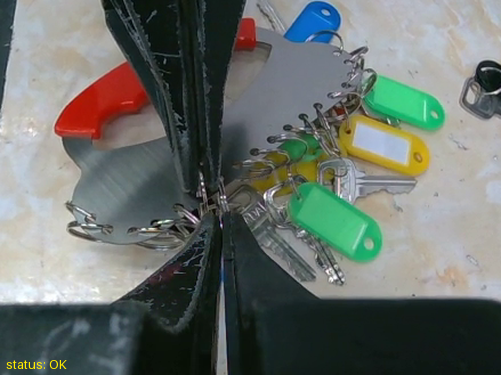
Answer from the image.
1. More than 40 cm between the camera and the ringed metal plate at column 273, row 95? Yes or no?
no
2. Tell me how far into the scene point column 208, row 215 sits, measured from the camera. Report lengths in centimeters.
14.3 cm, roughly.
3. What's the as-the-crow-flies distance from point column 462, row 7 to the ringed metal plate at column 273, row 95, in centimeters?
Around 16.0 cm.
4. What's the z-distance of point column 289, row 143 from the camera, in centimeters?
Roughly 19.3 cm.
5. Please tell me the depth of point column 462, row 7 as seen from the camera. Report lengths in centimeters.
Point column 462, row 7 sits about 27.2 cm away.
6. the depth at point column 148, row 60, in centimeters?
Close to 13.0 cm.
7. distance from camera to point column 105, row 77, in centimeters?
I'd say 20.3 cm.
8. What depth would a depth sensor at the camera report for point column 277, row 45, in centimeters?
21.4 cm.
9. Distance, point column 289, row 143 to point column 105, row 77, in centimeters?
Around 9.1 cm, point to point.
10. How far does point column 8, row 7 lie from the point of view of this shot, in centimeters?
It's about 23.9 cm away.
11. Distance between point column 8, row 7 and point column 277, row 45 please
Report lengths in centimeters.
The distance is about 15.4 cm.
